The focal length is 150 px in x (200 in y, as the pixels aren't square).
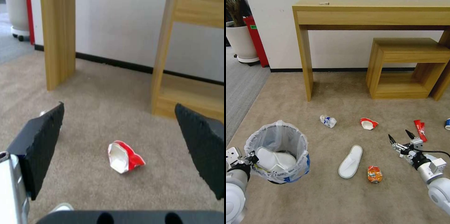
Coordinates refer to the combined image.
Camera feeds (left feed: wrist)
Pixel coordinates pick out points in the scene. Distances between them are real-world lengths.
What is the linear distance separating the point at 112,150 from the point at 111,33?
1.118m

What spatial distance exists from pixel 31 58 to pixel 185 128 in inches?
65.47

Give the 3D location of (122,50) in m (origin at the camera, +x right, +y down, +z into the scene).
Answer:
(0.104, -0.458, 1.507)

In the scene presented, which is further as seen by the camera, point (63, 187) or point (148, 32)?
point (148, 32)

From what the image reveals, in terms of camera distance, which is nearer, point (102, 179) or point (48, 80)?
point (102, 179)

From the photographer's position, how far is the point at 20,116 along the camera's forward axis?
75.8cm

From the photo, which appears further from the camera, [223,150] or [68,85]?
[68,85]

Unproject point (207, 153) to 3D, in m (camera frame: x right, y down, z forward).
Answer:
(0.058, 0.019, 0.094)

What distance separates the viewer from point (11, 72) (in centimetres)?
116.1

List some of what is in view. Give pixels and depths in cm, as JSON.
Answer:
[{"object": "crushed red-white cup", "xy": [124, 157], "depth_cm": 57.6}]

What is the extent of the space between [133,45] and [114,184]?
1170 mm

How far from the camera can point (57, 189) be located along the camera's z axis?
0.499m

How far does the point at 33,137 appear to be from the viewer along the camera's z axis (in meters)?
0.080

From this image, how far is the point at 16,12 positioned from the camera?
1845 mm

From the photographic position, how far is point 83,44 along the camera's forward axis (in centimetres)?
155.8

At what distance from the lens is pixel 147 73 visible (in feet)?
4.837

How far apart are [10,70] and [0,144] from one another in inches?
29.77

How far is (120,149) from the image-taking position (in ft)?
1.917
